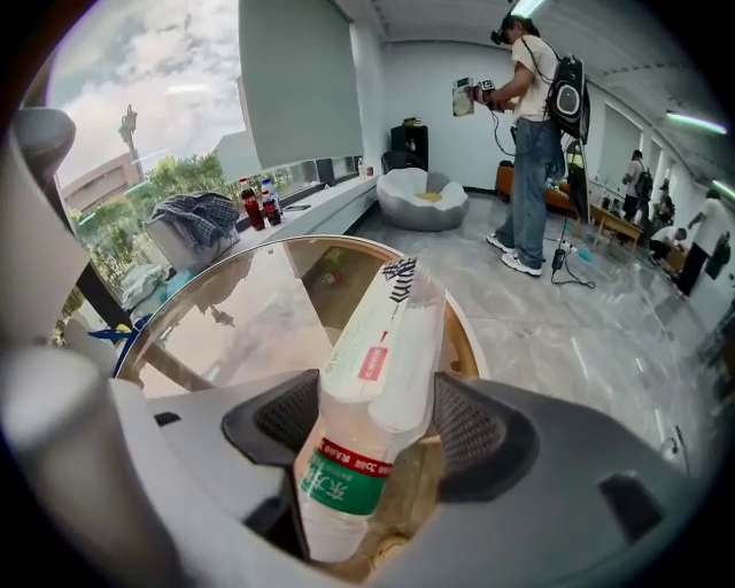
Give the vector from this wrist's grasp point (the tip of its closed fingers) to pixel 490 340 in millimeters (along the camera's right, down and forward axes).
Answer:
(483, 157, 501)

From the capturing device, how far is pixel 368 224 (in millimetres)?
1651

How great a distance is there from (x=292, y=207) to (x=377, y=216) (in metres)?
1.068

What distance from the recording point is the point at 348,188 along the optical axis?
1254 millimetres

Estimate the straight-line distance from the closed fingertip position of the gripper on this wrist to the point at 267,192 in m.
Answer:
0.838

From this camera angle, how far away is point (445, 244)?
4.050ft

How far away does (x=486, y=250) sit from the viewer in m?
1.128

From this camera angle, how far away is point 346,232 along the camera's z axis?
4.462 feet

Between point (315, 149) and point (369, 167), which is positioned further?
point (369, 167)

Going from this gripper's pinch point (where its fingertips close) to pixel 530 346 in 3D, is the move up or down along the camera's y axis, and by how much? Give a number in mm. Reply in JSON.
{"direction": "down", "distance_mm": 185}

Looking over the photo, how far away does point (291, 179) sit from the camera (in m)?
1.154

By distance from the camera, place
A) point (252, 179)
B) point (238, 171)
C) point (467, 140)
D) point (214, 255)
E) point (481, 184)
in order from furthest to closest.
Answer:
point (481, 184), point (467, 140), point (252, 179), point (238, 171), point (214, 255)

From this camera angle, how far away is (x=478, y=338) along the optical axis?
625mm

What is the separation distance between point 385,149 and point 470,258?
2.104 meters

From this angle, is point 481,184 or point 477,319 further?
point 481,184

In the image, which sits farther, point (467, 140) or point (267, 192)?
point (467, 140)

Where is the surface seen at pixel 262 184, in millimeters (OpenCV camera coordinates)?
(-510, -481, 645)

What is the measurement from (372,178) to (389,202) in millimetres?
662

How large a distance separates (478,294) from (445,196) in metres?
1.106

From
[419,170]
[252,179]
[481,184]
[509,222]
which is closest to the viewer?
[252,179]

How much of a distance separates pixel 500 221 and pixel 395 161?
156.0 centimetres

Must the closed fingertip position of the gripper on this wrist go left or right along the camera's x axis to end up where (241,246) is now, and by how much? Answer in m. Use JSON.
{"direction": "left", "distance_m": 0.511}

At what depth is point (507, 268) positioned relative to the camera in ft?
3.122

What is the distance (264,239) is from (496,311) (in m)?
1.053

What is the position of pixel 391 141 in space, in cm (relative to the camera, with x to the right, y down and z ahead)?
(28.2, -234.1, 225.9)

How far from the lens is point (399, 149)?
223.6 cm

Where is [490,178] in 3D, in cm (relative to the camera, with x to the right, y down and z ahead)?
(213.2, -200.1, 246.5)
